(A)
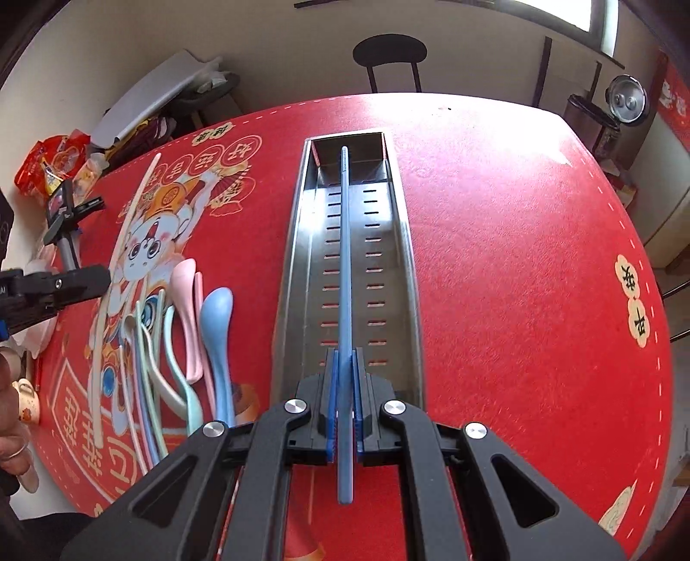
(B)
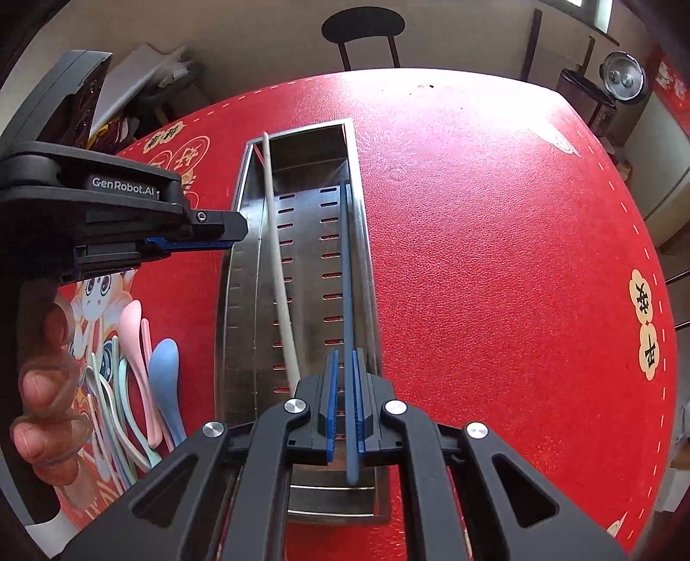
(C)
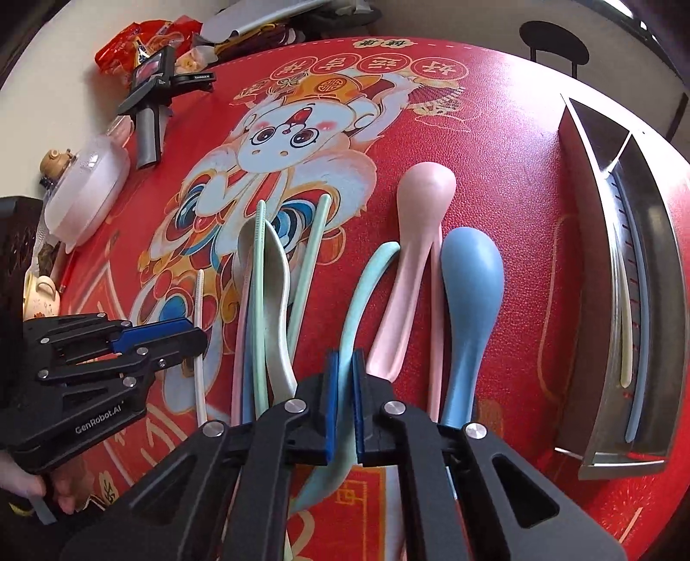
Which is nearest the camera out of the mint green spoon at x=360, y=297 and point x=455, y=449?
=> point x=455, y=449
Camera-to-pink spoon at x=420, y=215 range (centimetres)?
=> 14.1 cm
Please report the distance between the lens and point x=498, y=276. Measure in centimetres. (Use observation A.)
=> 20.9 cm
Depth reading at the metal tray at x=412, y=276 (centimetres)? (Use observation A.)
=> 17.7 cm
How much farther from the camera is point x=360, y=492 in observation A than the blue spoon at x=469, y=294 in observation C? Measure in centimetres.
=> 3.5 cm
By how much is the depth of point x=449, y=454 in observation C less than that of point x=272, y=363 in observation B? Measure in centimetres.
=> 11.1 cm
